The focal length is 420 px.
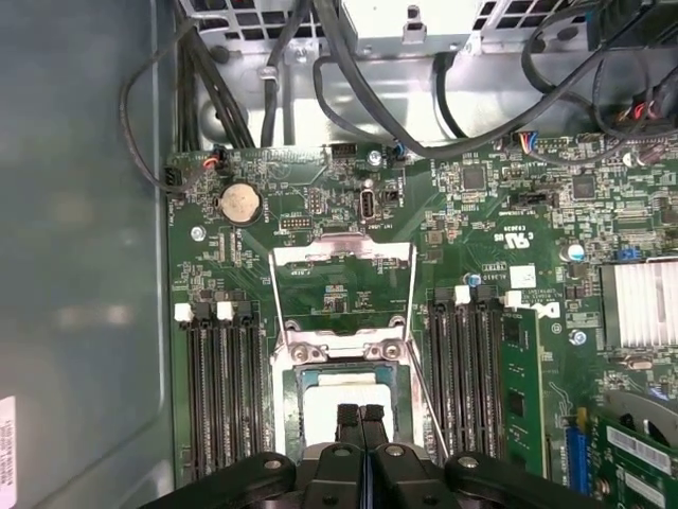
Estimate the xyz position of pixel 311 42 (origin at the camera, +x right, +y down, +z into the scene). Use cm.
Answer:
(-1.4, -12.1, 23.4)

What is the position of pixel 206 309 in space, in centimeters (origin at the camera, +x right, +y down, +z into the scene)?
(-6.2, 2.4, 20.1)

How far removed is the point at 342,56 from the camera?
0.515 feet

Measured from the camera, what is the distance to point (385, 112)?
0.18 meters

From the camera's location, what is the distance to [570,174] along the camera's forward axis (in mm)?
221

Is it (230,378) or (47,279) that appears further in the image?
(230,378)

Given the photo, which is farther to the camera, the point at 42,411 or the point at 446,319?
the point at 446,319

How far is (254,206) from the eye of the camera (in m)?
0.21

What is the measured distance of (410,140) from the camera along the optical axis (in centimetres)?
19.4

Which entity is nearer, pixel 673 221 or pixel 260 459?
pixel 260 459

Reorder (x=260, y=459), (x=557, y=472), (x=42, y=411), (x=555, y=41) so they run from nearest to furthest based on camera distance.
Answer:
(x=260, y=459) → (x=42, y=411) → (x=557, y=472) → (x=555, y=41)

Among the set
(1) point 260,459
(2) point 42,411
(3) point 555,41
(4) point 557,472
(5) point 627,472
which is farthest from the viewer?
(3) point 555,41

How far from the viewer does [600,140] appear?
0.728ft

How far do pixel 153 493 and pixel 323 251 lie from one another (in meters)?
0.14

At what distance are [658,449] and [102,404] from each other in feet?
0.70

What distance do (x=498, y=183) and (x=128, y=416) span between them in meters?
0.21

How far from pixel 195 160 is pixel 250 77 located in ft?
0.20

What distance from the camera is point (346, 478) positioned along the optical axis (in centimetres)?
9.4

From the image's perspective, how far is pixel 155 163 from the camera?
0.21 metres

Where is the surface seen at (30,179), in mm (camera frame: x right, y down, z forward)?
(-90, -23, 122)

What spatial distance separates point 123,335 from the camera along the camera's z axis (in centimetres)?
17.7

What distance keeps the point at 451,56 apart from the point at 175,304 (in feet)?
0.66

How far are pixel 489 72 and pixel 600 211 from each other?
0.10 m
